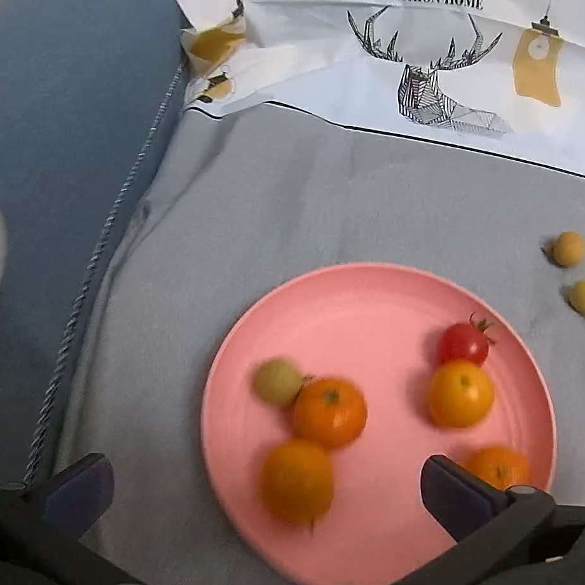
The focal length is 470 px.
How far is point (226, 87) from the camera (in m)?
0.43
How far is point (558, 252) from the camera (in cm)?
32.5
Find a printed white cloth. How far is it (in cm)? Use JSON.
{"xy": [474, 66], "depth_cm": 44.6}
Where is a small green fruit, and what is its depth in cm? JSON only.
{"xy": [277, 384], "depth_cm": 25.1}
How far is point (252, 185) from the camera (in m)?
0.35
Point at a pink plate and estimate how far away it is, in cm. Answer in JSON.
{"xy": [347, 301], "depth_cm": 29.1}
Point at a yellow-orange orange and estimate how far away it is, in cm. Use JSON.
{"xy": [461, 395], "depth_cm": 23.7}
